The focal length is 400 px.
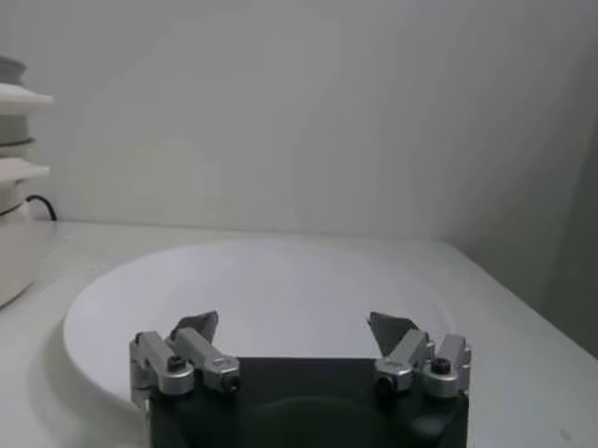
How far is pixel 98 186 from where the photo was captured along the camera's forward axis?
621 millimetres

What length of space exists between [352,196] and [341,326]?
0.309 meters

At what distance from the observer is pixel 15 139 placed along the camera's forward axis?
1.122ft

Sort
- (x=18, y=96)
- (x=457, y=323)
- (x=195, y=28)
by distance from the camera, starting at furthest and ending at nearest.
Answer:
(x=195, y=28), (x=457, y=323), (x=18, y=96)

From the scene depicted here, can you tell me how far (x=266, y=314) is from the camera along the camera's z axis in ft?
1.233

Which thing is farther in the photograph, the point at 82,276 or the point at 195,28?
the point at 195,28

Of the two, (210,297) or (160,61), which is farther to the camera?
(160,61)

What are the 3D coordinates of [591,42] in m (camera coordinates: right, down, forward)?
(0.410, -0.255, 0.582)

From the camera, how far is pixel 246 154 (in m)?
0.613

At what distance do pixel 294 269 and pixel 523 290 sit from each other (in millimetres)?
450

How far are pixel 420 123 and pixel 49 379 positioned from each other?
55.7 centimetres

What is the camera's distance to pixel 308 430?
12.4 cm

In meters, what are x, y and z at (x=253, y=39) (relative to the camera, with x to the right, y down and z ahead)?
(-0.065, -0.264, 0.569)

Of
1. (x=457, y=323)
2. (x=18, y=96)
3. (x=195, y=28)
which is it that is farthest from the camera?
(x=195, y=28)

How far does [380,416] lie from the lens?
0.438 ft

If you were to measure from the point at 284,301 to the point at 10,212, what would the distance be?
0.270 metres

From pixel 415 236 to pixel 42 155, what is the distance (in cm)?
61.3

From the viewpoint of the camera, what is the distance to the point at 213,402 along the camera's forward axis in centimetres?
13.5

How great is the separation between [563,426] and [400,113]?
44.9 centimetres

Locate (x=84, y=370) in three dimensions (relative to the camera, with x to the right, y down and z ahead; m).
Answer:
(-0.130, 0.089, 0.232)

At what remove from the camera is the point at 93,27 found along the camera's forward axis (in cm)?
56.9

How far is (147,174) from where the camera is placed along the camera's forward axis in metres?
0.617

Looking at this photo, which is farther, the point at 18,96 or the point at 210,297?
the point at 210,297
